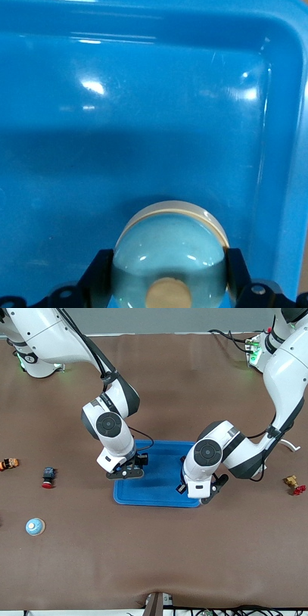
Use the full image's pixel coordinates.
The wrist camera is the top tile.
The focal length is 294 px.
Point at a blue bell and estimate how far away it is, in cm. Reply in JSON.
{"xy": [169, 279], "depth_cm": 11.9}
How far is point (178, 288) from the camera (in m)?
0.119
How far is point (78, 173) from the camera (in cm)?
18.9
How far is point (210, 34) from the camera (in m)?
0.161
